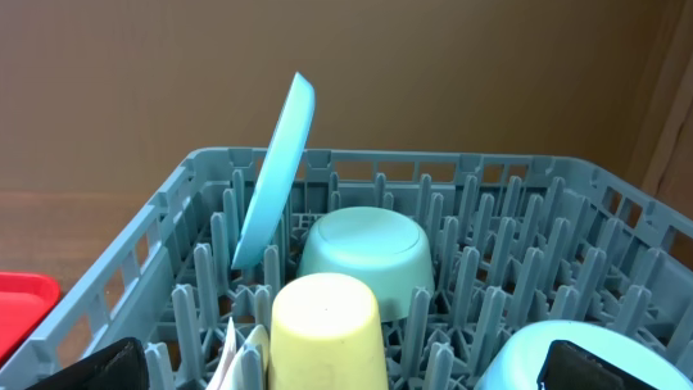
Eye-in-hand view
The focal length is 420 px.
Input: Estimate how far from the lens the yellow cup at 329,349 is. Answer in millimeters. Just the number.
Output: 203
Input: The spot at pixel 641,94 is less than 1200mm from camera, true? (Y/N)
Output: Y
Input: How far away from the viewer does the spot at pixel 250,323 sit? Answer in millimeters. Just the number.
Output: 358
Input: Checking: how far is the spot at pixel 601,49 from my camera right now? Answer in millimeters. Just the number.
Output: 587
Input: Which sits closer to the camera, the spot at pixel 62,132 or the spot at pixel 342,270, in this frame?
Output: spot at pixel 342,270
